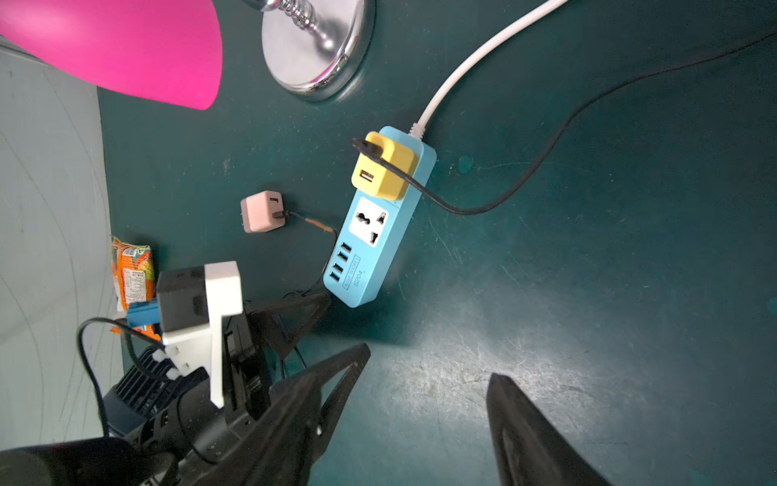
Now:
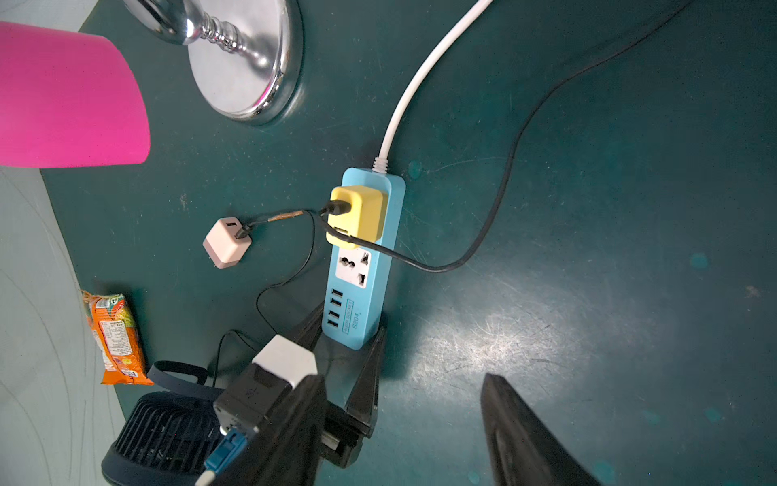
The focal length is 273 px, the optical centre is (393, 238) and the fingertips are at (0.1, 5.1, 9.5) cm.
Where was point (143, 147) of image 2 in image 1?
[211, 91]
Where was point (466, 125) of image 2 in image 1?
[527, 126]
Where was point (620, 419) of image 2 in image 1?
[659, 472]
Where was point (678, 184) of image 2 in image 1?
[762, 218]
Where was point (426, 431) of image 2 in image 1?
[431, 444]
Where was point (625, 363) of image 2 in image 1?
[675, 409]
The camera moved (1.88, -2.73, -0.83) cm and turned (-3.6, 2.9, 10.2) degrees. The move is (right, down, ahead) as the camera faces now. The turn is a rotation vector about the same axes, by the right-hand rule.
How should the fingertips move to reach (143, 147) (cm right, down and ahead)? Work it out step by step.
Match in image 1: (211, 91)
Lens distortion: small, but non-square pixels can throw off triangulation
Depth: about 20.3 cm
Right of the camera: about -18.7 cm
Down from the camera: about -6.3 cm
Offset = (right, down, depth) - fingertips = (-18.7, -6.3, 20.3) - (0.1, 5.1, 9.5) = (-18.8, -11.4, 10.8) cm
Would closing now pinch that exact spot? no
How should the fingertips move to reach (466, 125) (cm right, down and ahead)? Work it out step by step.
Match in image 1: (527, 126)
Lens distortion: small
Corrected for the turn = (527, 126) rotated by (3.6, -2.9, -10.2) degrees = (491, 87)
Disparity in y = 87 - 125 = -38 px
Pixels from centre = 87 - 238 = -151 px
Depth = (focal length * move down - pixels from centre * move ahead) / disparity = (273 * (-2.73) - (-151) * (-0.83)) / (-38) = (-745.29 - 125.33) / (-38) = -870.62 / (-38) = 22.9 cm
Right of the camera: about 6.1 cm
Down from the camera: about -8.8 cm
Offset = (right, down, depth) - fingertips = (6.1, -8.8, 22.9) - (0.1, 5.1, 9.5) = (6.0, -13.9, 13.4) cm
Would closing now pinch that exact spot? no
